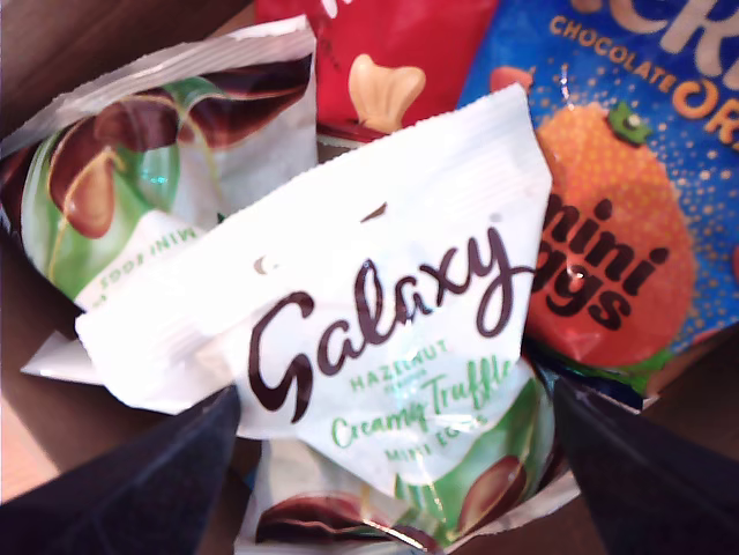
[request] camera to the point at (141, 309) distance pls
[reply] 12.0 centimetres.
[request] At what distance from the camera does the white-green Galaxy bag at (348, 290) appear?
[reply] 12.4 centimetres.
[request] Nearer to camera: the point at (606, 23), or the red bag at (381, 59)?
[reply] The point at (606, 23).
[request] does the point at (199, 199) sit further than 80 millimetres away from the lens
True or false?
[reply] True.
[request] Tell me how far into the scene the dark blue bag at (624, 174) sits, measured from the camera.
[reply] 12.8 centimetres.
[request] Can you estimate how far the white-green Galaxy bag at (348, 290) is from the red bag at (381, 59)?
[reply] 7.8 centimetres.
